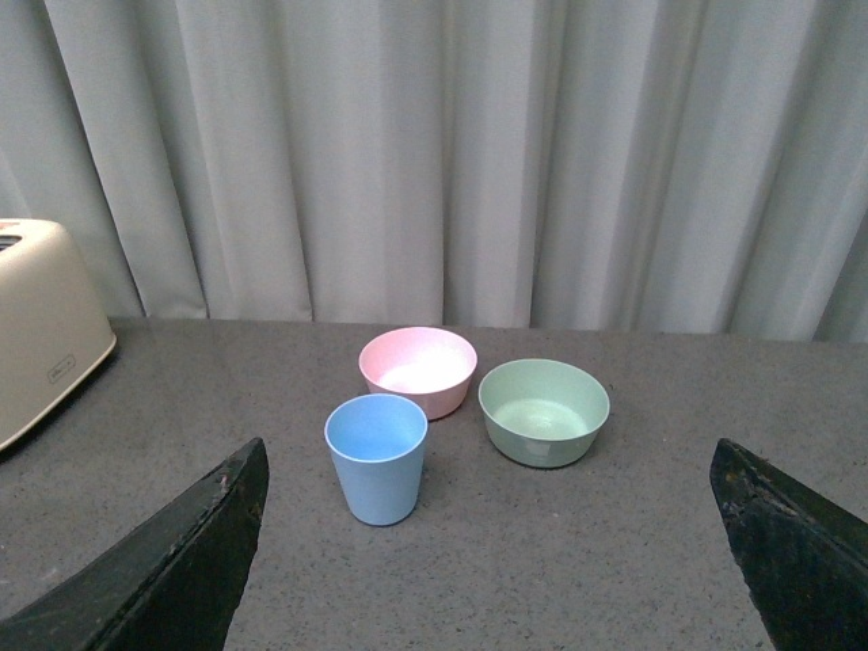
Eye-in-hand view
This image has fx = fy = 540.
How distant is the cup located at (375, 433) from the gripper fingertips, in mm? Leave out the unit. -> 361
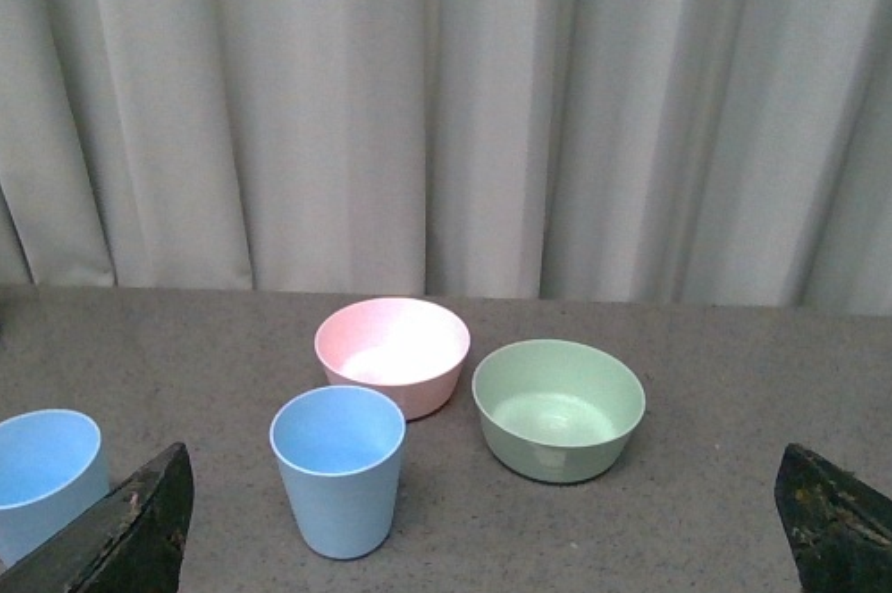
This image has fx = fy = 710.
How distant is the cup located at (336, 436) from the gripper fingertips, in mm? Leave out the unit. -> 360
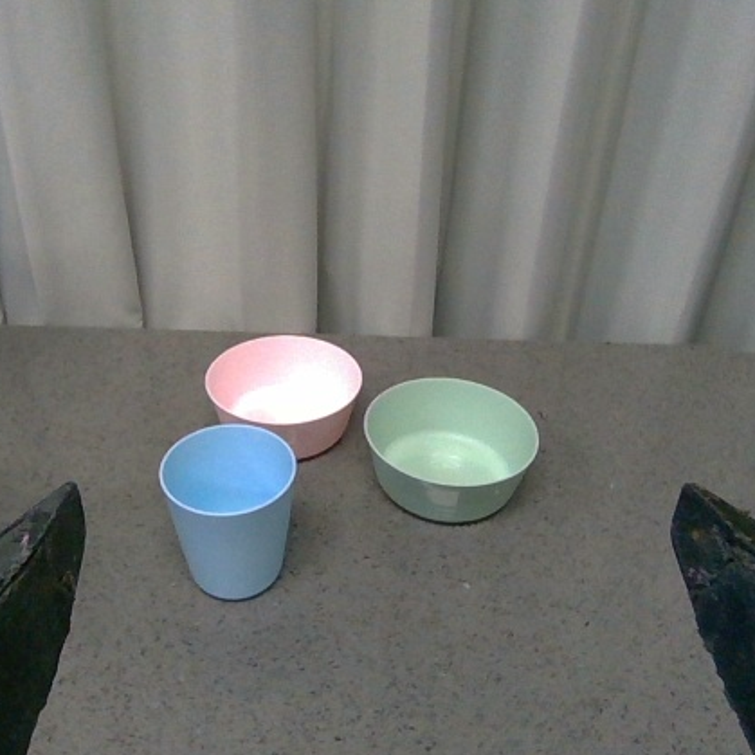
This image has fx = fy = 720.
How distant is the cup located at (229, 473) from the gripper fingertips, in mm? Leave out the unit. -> 359
